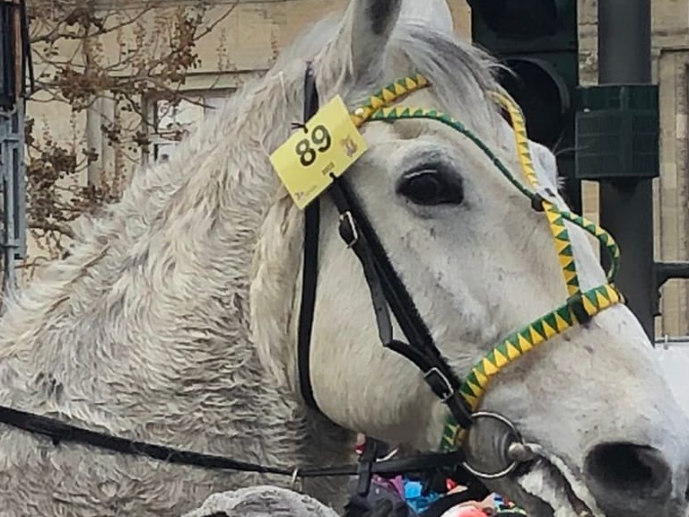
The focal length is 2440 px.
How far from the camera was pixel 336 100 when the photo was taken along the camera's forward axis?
3943 mm

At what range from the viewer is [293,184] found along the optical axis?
3.89 m

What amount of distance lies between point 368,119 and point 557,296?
1.40ft

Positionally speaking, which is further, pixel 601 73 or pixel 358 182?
pixel 601 73

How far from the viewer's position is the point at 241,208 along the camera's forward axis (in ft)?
12.9

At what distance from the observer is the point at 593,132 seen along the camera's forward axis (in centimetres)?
736

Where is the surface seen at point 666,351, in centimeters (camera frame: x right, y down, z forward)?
(172, 50, 1329)

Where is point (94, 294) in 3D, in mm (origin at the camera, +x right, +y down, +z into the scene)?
(-397, 57, 3883)

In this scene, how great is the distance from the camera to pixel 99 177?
26.7m

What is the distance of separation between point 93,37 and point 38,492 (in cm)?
2407

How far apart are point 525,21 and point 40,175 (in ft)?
60.7

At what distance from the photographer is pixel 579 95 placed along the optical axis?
24.1ft

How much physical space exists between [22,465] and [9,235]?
9.75 metres

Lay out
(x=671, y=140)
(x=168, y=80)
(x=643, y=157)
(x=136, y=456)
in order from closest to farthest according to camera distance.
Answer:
(x=136, y=456), (x=643, y=157), (x=168, y=80), (x=671, y=140)

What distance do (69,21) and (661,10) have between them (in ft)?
38.6

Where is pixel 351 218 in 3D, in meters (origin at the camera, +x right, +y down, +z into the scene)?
(0.01, -0.06, 3.90)

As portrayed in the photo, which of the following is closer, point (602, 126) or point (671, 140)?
point (602, 126)

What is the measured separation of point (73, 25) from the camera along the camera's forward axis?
28197 millimetres

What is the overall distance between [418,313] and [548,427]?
28cm

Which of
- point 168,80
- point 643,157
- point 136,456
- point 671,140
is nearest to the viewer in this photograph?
point 136,456

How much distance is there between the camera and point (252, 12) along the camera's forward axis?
35.6 meters

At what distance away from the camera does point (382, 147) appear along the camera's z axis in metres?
3.93
